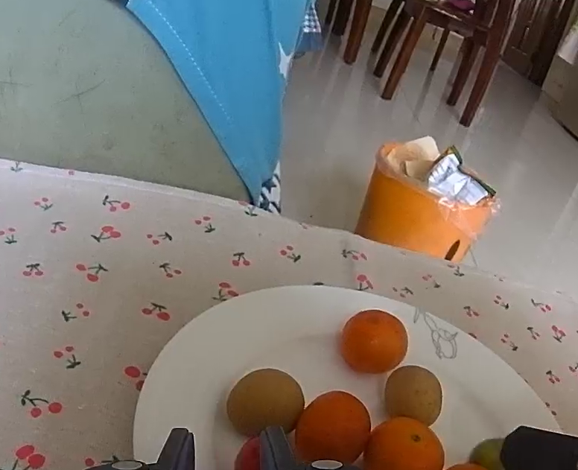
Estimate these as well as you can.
what is distance of point (x=34, y=279) to the camera 253 millimeters.
In terms of distance to the camera, which is greater: point (x=93, y=433) or point (x=193, y=68)? Point (x=193, y=68).
camera to point (x=376, y=360) distance pls 250 millimeters.
What's the depth to point (x=202, y=433)? 199 millimeters.
how far point (x=477, y=359) from point (x=376, y=360) 68 millimeters.
Need depth of point (x=471, y=430) from the camera. 245 millimeters.
